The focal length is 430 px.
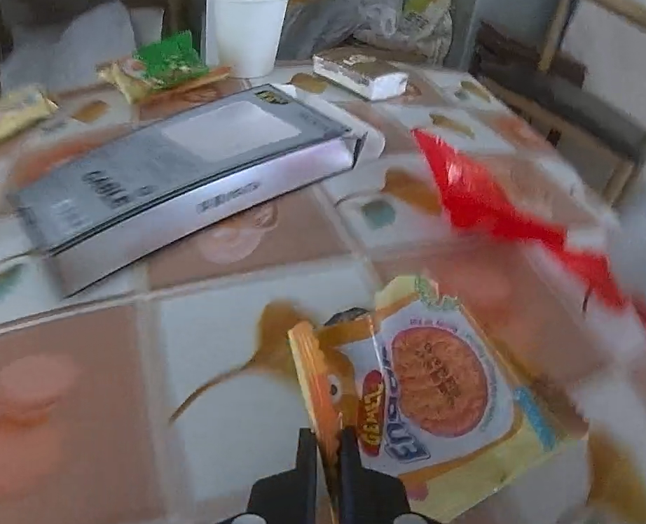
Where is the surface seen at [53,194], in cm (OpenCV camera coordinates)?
(-12.8, -3.8, 17.7)

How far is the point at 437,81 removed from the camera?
1.458 ft

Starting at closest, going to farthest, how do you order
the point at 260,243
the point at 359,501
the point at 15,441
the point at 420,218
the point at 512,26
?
the point at 359,501 → the point at 15,441 → the point at 260,243 → the point at 420,218 → the point at 512,26

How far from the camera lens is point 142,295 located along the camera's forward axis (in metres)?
0.171

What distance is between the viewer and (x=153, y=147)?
214mm

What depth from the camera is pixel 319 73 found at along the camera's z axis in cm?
38.9

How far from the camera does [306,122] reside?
0.254m

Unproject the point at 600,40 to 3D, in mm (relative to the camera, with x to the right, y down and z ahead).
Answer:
(1009, -885, 1210)

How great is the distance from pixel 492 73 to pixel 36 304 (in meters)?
0.927

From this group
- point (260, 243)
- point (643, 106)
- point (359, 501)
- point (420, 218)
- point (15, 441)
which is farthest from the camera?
point (643, 106)

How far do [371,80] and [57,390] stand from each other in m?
0.332

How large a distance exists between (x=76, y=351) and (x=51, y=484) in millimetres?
55

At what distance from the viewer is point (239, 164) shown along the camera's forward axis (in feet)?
0.684

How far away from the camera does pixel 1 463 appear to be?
0.107 meters

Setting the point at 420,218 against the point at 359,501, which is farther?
the point at 420,218

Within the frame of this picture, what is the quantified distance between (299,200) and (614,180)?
747 mm

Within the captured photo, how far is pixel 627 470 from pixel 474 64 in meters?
1.577

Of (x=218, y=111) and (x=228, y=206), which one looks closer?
(x=228, y=206)

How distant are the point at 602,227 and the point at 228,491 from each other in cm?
29.5

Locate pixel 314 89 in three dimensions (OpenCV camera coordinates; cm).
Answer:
(-0.8, -16.0, 37.4)

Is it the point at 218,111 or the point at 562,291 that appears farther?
the point at 218,111

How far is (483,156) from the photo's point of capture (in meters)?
0.314

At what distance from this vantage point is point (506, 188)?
0.279 meters
